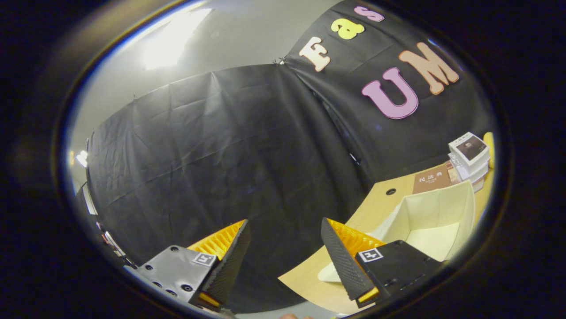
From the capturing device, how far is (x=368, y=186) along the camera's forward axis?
922 millimetres

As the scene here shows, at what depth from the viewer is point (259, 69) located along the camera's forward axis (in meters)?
0.904

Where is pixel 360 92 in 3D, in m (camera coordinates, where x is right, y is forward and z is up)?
(0.505, 0.784, 0.563)

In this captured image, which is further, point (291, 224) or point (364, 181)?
point (364, 181)

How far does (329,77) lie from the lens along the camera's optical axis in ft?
2.944

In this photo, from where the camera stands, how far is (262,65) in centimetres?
93.3

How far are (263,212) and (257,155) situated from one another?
12.57 inches

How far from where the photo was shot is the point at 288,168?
758 millimetres

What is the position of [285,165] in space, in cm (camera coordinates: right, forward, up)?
(-0.9, 75.5, -0.5)

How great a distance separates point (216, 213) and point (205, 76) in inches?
38.39

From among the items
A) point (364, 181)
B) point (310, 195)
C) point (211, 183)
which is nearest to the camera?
point (211, 183)

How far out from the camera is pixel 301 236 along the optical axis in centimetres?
66.6

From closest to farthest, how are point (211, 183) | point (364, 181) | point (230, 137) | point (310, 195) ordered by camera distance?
point (211, 183) → point (230, 137) → point (310, 195) → point (364, 181)

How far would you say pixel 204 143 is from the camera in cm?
60.6

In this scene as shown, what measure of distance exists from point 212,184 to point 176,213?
24.0 centimetres

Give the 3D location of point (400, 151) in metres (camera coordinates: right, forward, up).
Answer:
(0.736, 0.726, 0.103)

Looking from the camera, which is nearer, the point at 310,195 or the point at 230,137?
the point at 230,137

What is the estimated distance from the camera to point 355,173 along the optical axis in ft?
2.937

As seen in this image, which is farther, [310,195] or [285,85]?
[285,85]

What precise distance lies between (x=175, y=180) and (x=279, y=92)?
892mm

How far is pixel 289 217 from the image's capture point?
67.6cm

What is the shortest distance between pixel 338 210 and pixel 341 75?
1.074 metres

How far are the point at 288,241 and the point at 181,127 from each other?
842 mm
